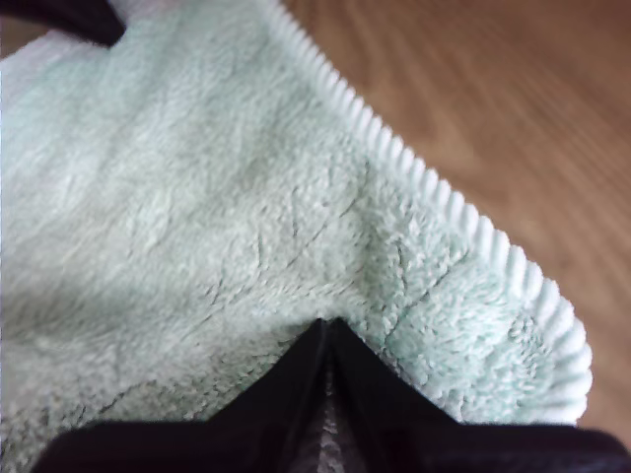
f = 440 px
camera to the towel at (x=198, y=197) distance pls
About 15.6 cm.
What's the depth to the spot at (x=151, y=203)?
I'd say 15.9 cm.
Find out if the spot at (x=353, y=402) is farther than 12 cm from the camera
no
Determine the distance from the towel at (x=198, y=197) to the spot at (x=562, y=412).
approx 12.5 cm
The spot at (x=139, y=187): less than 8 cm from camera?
no
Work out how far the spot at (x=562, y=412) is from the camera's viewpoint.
Roughly 10.7 cm from the viewpoint.
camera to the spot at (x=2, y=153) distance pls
18.0 cm or so.
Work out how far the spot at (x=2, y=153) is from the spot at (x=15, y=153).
Approximately 0.6 cm.
